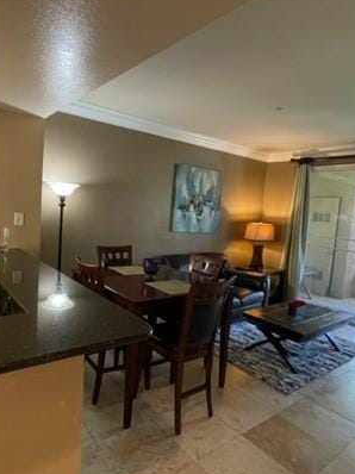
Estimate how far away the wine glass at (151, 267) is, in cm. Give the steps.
Endpoints: (151, 257), (151, 280)
Real size: about 21.1 cm
Size in the image = 280 - 257 = 23 px
Focal length: about 320 px
Distance = focal length * real size / size in the image = 320 * 21.1 / 23 = 293.6 cm
